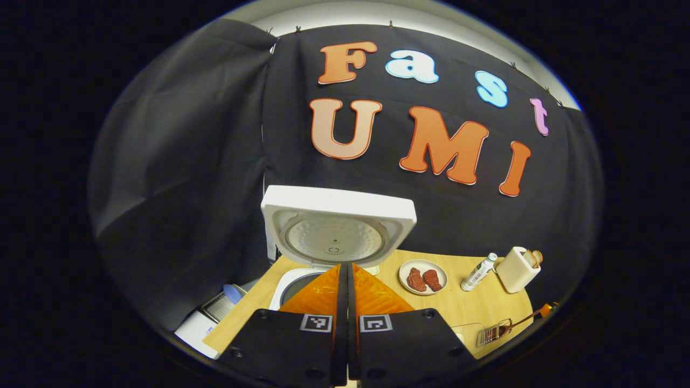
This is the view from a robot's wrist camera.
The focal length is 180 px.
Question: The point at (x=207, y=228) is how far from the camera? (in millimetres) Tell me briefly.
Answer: Roughly 569 mm.

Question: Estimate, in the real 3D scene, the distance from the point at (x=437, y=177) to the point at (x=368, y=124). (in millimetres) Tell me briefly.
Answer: Estimated: 368 mm.

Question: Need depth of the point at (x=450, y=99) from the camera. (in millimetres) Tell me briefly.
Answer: Estimated at 479 mm.

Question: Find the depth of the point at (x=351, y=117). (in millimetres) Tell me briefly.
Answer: 659 mm, roughly.

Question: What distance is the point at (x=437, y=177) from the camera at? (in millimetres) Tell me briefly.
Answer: Estimated at 616 mm.

